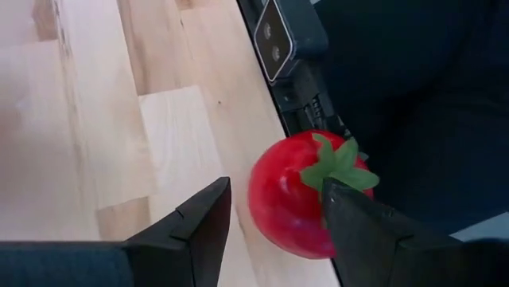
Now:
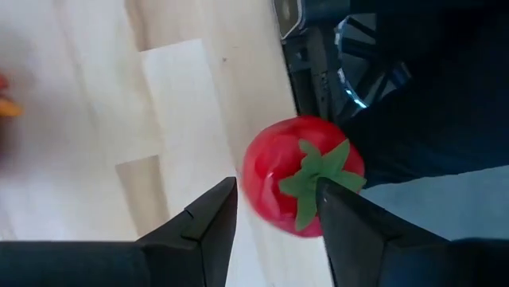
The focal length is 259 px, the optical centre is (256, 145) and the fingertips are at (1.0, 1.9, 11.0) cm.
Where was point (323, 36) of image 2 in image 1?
[310, 68]
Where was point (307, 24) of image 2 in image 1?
[296, 56]
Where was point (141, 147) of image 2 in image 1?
[130, 188]
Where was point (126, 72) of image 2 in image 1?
[123, 114]
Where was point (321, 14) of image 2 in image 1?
[308, 47]
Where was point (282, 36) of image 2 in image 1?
[271, 78]
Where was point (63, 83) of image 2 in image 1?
[53, 124]
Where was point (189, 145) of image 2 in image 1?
[184, 184]
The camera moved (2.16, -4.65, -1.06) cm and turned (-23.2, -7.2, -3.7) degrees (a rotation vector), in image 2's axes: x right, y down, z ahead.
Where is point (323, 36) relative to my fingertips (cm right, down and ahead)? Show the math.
Same point in image 1: (310, 68)
Lens distortion: small
With the camera's turn undone = (310, 68) rotated by (23.2, 7.2, 3.7) degrees = (374, -71)
Shift in y = -71 - 36 = -107 px
Pixels from centre = -71 - 145 = -216 px
Depth = (focal length · move down - pixels from centre · move ahead) / shift = (259 · (-4.65) - (-216) · (-1.06)) / (-107) = (-1204.35 - 228.96) / (-107) = -1433.31 / (-107) = 13.4 cm
Right of the camera = (x - centre x) · depth / focal length = (323 - 256) · 13.4 / 259 = 3.5 cm
Down from the camera = (y - centre y) · depth / focal length = (36 - 145) · 13.4 / 259 = -5.6 cm
Offset = (right, down, depth) - fingertips = (3.5, -5.6, 13.4) - (1.0, 1.9, 11.0) = (2.5, -7.5, 2.4) cm
Between the fingers? no
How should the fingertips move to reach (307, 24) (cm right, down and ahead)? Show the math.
Same point in image 1: (296, 56)
Lens distortion: small
With the camera's turn undone = (296, 56) rotated by (23.2, 7.2, 3.7) degrees = (359, -91)
Shift in y = -91 - 24 = -115 px
Pixels from centre = -91 - 145 = -236 px
Depth = (focal length · move down - pixels from centre · move ahead) / shift = (259 · (-4.65) - (-236) · (-1.06)) / (-115) = (-1204.35 - 250.16) / (-115) = -1454.51 / (-115) = 12.6 cm
Right of the camera = (x - centre x) · depth / focal length = (307 - 256) · 12.6 / 259 = 2.5 cm
Down from the camera = (y - centre y) · depth / focal length = (24 - 145) · 12.6 / 259 = -5.9 cm
Offset = (right, down, depth) - fingertips = (2.5, -5.9, 12.6) - (1.0, 1.9, 11.0) = (1.5, -7.8, 1.6) cm
Between the fingers? no
